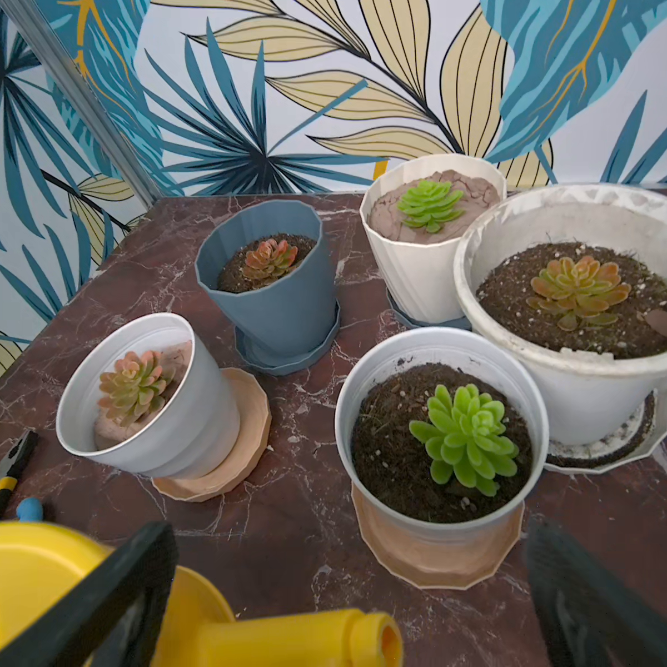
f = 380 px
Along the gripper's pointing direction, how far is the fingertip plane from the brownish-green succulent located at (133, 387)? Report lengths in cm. 19.8 cm
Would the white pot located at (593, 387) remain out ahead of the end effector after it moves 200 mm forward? No
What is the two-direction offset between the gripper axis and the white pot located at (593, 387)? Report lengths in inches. Right: 5.8 in, then down: 1.7 in
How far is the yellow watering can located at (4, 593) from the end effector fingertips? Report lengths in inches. 4.1 in
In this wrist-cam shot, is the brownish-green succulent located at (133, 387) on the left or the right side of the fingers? Left
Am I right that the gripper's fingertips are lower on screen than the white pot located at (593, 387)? Yes
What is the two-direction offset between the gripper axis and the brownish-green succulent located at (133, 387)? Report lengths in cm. Left: 18.4 cm, then down: 9.5 cm
